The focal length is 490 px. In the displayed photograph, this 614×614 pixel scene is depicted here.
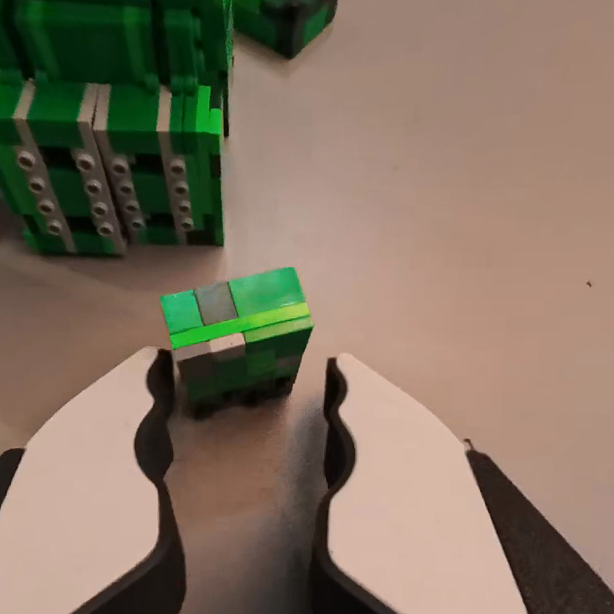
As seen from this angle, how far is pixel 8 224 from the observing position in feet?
0.562

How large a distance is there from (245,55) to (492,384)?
0.163 m

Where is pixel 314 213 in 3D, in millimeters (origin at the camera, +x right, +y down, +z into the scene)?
(1, -31, 189)

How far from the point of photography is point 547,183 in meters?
0.207

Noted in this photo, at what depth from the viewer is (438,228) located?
0.629ft

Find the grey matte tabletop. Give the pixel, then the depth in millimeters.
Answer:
[520, 161], 211 millimeters

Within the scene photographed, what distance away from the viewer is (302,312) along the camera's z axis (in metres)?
0.115

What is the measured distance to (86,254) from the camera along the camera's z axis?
0.556ft

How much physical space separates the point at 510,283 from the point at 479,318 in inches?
0.73

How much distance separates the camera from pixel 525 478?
15.1 centimetres

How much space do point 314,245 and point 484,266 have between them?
60mm

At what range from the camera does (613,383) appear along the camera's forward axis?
0.557ft

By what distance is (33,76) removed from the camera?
13.9 cm

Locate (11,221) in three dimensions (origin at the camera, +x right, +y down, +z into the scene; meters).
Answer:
(-0.105, -0.029, 0.172)

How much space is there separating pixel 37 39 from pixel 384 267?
0.119 m
